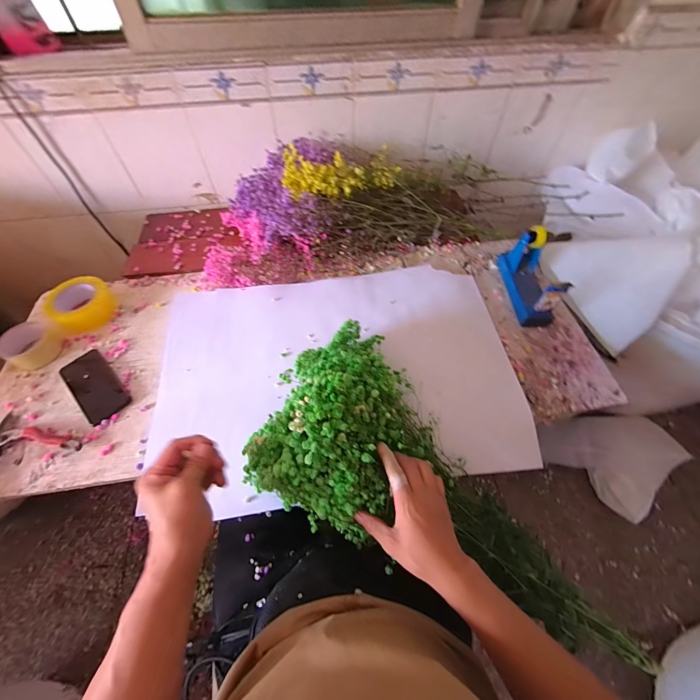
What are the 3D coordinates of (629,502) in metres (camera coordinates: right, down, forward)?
(0.911, 0.498, 1.036)

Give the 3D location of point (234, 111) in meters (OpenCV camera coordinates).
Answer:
(-0.275, -0.571, 0.761)

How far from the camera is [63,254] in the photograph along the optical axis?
1.034 meters

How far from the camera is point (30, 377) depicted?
0.642 meters

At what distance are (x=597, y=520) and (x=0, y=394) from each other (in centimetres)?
162.9

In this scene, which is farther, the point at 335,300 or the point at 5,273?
the point at 5,273

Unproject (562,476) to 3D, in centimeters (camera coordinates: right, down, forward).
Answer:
(73.9, 44.1, 111.0)

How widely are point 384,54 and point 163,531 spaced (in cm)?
98.8

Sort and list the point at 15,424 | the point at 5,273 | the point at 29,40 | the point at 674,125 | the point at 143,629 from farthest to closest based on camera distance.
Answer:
the point at 5,273
the point at 674,125
the point at 29,40
the point at 15,424
the point at 143,629

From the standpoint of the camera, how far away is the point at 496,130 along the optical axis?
90.0 centimetres

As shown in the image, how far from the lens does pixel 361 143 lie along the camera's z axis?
86.2cm

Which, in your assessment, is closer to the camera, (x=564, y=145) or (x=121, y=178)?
(x=121, y=178)

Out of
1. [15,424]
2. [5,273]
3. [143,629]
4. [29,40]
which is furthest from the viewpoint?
[5,273]

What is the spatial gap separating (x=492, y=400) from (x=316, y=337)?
1.174ft

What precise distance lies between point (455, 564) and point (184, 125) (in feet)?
3.384

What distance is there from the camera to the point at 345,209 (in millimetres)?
715

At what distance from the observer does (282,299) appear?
70.8cm

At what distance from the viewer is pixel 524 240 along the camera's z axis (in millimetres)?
697

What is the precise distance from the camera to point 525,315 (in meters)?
0.676

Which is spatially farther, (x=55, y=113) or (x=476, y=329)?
(x=55, y=113)

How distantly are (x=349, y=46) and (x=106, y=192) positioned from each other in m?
0.747

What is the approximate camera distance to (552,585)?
19.56 inches

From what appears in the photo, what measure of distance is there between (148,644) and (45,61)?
106.7cm
